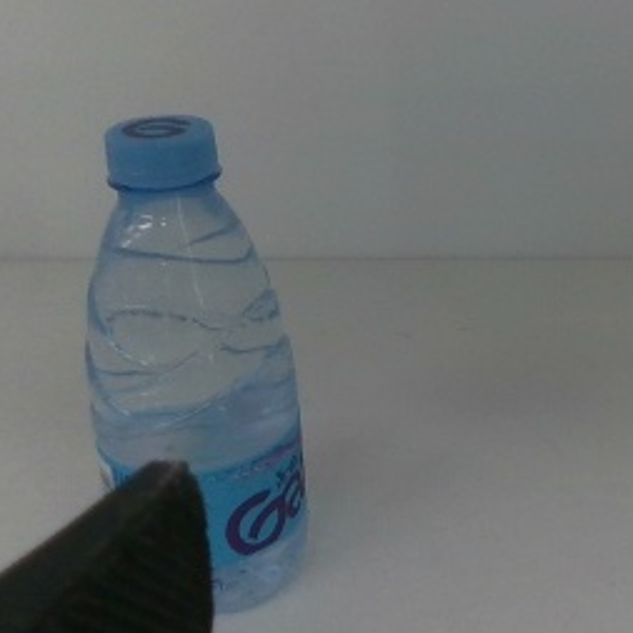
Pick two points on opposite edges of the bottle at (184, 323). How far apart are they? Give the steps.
Physical span ≈ 16.2 cm
Edge pixels: (160, 119), (219, 610)
Apparent span = √((219 - 160)² + (610 - 119)²) = 495 px
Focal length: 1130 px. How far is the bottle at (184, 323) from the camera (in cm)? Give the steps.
Depth = focal length · physical span / apparent span = 1130 · 16.2 / 495 = 37.0 cm
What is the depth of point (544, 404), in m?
0.505
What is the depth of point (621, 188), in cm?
63.0
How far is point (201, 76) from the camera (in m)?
0.604
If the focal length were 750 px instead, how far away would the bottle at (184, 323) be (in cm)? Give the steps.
Depth = focal length · physical span / apparent span = 750 · 16.2 / 495 = 24.5 cm
